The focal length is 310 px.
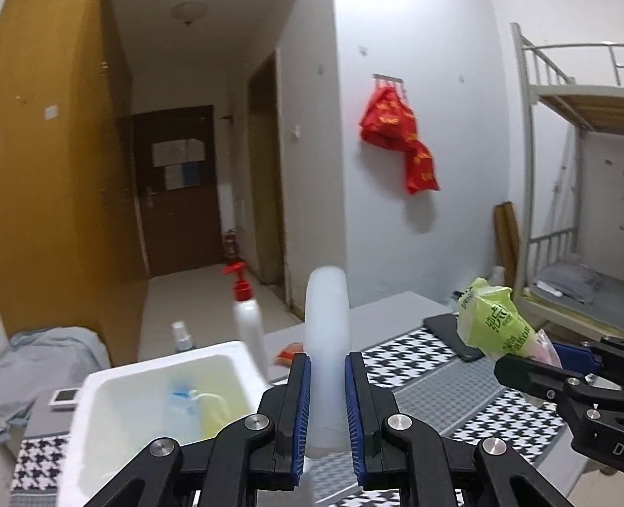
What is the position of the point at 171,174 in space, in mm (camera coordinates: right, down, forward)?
(-1713, -991, 3441)

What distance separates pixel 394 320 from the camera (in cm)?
64.9

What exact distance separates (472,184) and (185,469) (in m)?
2.244

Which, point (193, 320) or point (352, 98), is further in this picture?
point (193, 320)

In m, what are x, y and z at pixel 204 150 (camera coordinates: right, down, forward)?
(-1.326, -1.293, 3.561)

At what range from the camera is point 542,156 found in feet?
5.972

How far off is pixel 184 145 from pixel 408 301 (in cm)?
355.8

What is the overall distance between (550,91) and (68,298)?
7.764ft

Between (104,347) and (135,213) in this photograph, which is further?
(135,213)

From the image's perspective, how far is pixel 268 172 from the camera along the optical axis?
2832 millimetres

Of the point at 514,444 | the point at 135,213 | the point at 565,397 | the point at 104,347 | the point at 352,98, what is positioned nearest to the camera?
the point at 565,397

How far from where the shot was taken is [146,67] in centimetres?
281.3

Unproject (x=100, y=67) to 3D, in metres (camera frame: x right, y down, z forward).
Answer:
(-1.365, -1.230, 1.390)

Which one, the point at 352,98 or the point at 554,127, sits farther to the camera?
the point at 554,127

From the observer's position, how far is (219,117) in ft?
11.610

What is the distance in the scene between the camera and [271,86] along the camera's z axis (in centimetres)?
225.8

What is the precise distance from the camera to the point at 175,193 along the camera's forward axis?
3.517 meters

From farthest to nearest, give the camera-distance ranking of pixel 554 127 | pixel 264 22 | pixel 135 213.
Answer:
1. pixel 135 213
2. pixel 264 22
3. pixel 554 127

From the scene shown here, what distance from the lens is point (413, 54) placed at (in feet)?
4.920

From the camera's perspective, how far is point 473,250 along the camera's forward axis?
205.4cm

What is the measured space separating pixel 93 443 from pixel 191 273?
3.704 metres

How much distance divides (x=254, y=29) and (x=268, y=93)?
76.2cm

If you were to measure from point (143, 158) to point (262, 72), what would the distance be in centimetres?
192.8
